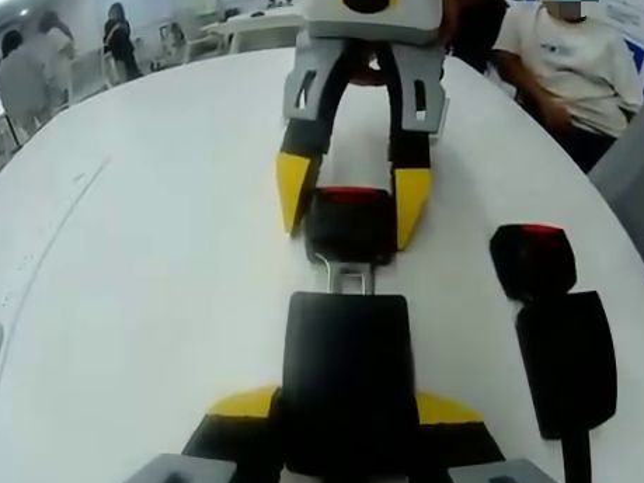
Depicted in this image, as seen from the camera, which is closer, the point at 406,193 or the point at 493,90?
the point at 406,193

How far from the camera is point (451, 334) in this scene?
137 millimetres

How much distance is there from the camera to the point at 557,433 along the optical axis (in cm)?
8.2

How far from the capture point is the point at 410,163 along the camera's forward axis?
159 mm

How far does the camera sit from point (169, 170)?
250 mm

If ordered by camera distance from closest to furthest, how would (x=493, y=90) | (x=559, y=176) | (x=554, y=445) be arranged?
(x=554, y=445), (x=559, y=176), (x=493, y=90)

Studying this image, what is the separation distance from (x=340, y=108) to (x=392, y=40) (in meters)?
0.176

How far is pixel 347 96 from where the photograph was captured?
1.129ft

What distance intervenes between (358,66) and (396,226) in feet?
0.398

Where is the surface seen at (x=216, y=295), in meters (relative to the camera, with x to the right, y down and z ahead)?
(-0.060, 0.030, 0.158)

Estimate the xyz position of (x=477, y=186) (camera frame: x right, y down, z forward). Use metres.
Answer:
(0.128, -0.047, 0.218)

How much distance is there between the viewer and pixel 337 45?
0.157 metres

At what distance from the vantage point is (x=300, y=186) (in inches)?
6.84

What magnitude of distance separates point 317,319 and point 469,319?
88mm

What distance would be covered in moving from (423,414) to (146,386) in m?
0.133

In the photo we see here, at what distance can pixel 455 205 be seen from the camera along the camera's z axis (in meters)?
0.202

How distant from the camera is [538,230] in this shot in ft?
0.465

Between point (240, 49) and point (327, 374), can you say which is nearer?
point (327, 374)

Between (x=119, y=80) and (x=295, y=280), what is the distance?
14.506 feet

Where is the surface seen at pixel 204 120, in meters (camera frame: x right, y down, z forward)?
(-0.145, -0.148, 0.321)

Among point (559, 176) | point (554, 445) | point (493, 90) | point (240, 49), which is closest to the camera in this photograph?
point (554, 445)

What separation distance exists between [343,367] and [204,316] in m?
0.089
